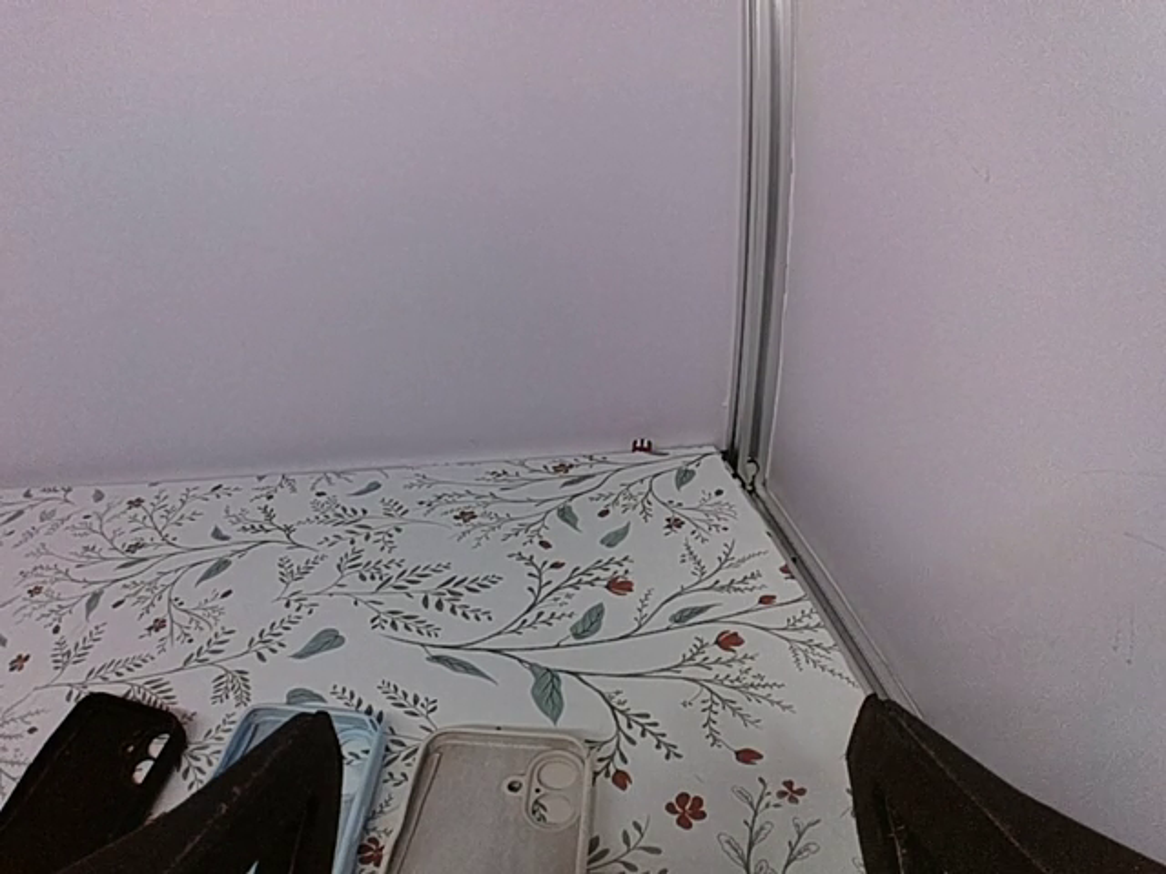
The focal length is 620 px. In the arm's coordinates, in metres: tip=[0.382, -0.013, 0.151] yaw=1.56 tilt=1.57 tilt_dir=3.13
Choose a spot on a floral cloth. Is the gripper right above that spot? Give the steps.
Floral cloth: pixel (609, 599)
Where the gripper would land: below the picture
Offset right in the picture ≈ 0.010 m
Offset up in the picture ≈ 0.207 m
Picture right, in the arm's axes = (cos(yaw), sin(yaw)) = (cos(1.56), sin(1.56)) = (0.011, 1.000)
Picture up, in the arm's axes = (-sin(yaw), cos(yaw)) = (-1.000, 0.011)
Move = offset right × picture right + offset up × picture up = 0.010 × (0.011, 1.000) + 0.207 × (-1.000, 0.011) = (-0.207, 0.012) m
New position = tip + move = (0.382, -0.013) + (-0.207, 0.012) = (0.175, -0.001) m
Distance to move = √((-0.207)² + 0.012²) = 0.207 m
Lined up (within 0.02 m)? 0.207 ≥ 0.02, so no
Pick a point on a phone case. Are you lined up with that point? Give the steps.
Phone case: pixel (500, 800)
Where the gripper would land: below the picture
Offset right in the picture ≈ -0.040 m
Offset up in the picture ≈ 0.077 m
Picture right, in the arm's axes = (cos(yaw), sin(yaw)) = (cos(1.56), sin(1.56)) = (0.011, 1.000)
Picture up, in the arm's axes = (-sin(yaw), cos(yaw)) = (-1.000, 0.011)
Move = offset right × picture right + offset up × picture up = -0.040 × (0.011, 1.000) + 0.077 × (-1.000, 0.011) = (-0.077, -0.039) m
New position = tip + move = (0.382, -0.013) + (-0.077, -0.039) = (0.305, -0.052) m
Distance to move = √((-0.077)² + (-0.039)²) = 0.086 m
Lined up (within 0.02 m)? 0.086 ≥ 0.02, so no
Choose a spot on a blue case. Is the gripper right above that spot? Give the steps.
Blue case: pixel (357, 732)
Where the gripper would land: below the picture
Offset right in the picture ≈ -0.109 m
Offset up in the picture ≈ 0.107 m
Picture right, in the arm's axes = (cos(yaw), sin(yaw)) = (cos(1.56), sin(1.56)) = (0.011, 1.000)
Picture up, in the arm's axes = (-sin(yaw), cos(yaw)) = (-1.000, 0.011)
Move = offset right × picture right + offset up × picture up = -0.109 × (0.011, 1.000) + 0.107 × (-1.000, 0.011) = (-0.108, -0.108) m
New position = tip + move = (0.382, -0.013) + (-0.108, -0.108) = (0.274, -0.121) m
Distance to move = √((-0.108)² + (-0.108)²) = 0.153 m
Lined up (within 0.02 m)? 0.153 ≥ 0.02, so no
